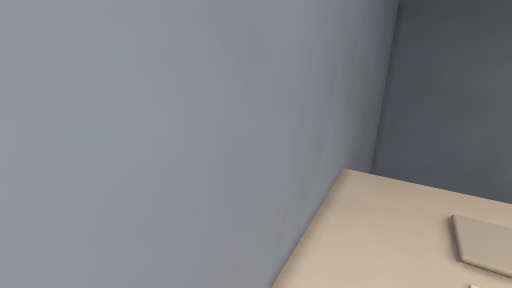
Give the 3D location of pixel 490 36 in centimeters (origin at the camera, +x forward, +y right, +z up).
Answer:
(155.0, 144.9, 66.4)

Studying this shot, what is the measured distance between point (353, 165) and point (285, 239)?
79.5cm

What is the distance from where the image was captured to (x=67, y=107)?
5.60 inches

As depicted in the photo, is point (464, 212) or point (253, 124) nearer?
point (253, 124)

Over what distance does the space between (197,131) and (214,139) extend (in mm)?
28

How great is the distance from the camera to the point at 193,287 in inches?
10.77

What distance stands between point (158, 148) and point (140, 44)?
78 mm

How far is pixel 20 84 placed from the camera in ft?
0.405

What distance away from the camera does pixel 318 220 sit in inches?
26.91

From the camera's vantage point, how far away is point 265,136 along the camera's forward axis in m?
0.358

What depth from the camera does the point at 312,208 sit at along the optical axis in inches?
26.06

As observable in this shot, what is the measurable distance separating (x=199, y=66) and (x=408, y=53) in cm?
202.0

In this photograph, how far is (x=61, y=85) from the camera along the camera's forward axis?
0.138 metres

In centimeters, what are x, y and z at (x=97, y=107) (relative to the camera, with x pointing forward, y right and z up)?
(15.6, -9.9, 2.3)

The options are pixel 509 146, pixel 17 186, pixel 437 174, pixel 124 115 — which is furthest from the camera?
pixel 437 174

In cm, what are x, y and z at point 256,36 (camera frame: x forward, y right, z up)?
(29.4, 0.1, 12.6)

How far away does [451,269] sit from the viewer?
20.79 inches

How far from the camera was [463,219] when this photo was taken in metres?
0.653

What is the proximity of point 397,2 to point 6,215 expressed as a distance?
208.6cm

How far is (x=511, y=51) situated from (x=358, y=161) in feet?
3.992

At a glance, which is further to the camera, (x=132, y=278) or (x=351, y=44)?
(x=351, y=44)

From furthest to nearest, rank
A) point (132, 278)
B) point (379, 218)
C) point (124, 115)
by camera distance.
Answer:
point (379, 218)
point (132, 278)
point (124, 115)

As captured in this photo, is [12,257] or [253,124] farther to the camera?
[253,124]
